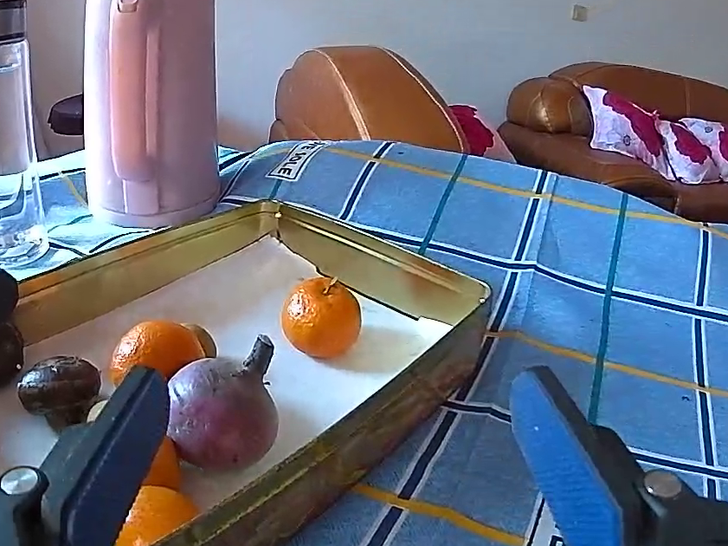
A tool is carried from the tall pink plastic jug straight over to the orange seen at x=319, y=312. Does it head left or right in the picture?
right

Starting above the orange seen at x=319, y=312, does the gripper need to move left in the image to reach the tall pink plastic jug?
yes

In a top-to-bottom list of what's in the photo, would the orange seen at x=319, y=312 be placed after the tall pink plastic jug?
yes

